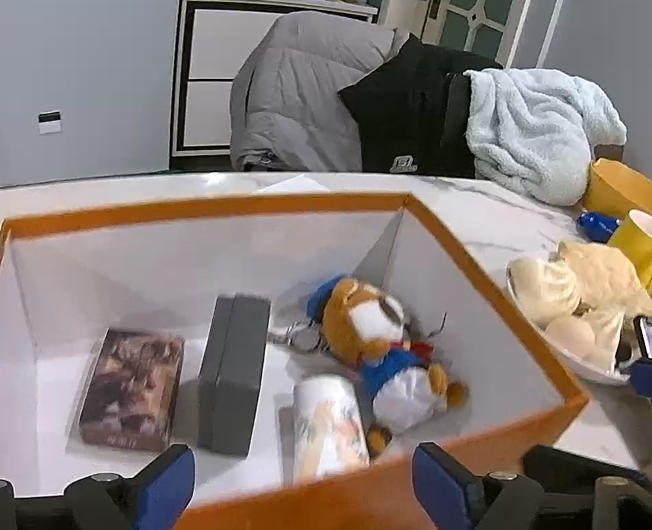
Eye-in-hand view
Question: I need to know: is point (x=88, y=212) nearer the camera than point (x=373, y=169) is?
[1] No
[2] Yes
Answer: 2

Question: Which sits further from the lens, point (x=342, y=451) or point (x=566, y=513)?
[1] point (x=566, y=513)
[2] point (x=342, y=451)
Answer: 2

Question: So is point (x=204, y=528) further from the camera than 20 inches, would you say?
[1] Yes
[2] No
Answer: 2

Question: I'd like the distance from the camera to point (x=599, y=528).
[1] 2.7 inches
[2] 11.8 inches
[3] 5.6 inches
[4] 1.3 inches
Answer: 1

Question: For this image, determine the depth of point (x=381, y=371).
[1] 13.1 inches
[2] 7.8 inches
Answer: 1

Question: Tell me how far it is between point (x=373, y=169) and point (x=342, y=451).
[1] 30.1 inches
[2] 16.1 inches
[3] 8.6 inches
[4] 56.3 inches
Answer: 1

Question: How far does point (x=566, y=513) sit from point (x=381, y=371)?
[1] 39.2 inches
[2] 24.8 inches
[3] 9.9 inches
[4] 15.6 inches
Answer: 3

